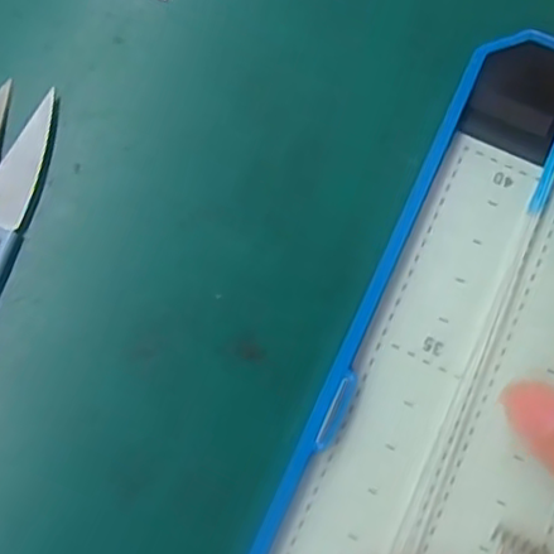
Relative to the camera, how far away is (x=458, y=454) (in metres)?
0.168

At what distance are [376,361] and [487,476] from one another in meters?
0.033

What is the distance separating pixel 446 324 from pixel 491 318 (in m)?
0.010

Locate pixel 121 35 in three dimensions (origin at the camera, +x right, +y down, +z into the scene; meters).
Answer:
(-0.040, -0.062, 0.182)

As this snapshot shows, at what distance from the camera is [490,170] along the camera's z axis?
0.177 m

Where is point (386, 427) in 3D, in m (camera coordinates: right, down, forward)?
(0.024, 0.032, 0.168)

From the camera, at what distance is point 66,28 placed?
0.597 feet

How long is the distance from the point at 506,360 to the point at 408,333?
0.88 inches

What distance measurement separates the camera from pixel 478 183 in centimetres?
17.7

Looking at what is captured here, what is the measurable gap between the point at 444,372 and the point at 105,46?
0.377 ft

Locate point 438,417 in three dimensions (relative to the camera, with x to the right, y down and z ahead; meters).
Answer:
(0.035, 0.030, 0.169)

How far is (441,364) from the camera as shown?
0.170 m

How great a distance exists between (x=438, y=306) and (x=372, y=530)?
0.050m

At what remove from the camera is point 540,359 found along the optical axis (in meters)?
0.171

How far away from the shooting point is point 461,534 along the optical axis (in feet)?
0.544

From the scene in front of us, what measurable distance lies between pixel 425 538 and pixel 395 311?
1.88 inches

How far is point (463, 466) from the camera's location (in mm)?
168

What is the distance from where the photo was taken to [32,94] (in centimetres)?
17.9
